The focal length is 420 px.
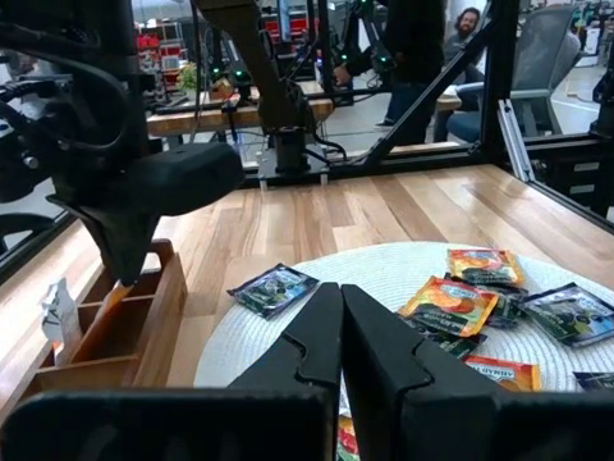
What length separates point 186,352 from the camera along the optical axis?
353 mm

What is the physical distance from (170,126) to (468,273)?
87.6cm

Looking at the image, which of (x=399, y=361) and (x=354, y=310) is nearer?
(x=399, y=361)

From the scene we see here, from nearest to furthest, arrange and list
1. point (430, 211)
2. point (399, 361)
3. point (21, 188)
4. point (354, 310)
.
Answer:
point (399, 361) → point (354, 310) → point (21, 188) → point (430, 211)

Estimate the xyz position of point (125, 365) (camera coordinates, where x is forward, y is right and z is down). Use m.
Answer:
(0.282, -0.124, 0.092)

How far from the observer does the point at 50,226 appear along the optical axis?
24.09 inches

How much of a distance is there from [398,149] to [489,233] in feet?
1.132

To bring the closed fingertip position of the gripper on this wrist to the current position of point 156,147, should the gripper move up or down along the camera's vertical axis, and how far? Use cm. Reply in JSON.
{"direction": "up", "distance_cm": 7.7}

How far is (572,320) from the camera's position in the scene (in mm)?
333

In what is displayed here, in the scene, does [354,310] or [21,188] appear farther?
[21,188]

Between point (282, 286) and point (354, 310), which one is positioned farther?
point (282, 286)

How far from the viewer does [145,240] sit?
0.295 m

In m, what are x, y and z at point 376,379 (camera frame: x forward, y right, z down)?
(0.068, 0.012, 0.025)

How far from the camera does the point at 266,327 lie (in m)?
0.372

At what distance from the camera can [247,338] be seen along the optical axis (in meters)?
0.361

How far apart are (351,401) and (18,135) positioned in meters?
0.216

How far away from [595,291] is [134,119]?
15.94 inches

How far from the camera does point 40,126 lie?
21.6cm

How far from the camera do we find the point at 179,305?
0.396 m

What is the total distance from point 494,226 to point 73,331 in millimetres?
464

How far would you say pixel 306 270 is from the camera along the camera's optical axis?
0.456 m

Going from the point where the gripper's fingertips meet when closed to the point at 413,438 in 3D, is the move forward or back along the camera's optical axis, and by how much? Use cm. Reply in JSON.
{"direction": "back", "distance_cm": 5.5}

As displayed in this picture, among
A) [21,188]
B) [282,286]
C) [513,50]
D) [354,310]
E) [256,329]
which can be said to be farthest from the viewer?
[513,50]

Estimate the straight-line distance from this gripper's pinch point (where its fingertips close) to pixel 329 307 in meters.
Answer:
0.024

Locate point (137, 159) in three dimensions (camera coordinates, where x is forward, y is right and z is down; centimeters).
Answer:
(25.0, -10.2, -4.3)

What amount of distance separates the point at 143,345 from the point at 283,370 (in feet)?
0.871

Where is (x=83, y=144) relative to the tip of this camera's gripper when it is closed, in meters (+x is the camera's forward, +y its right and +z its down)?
(0.128, -0.139, -0.070)
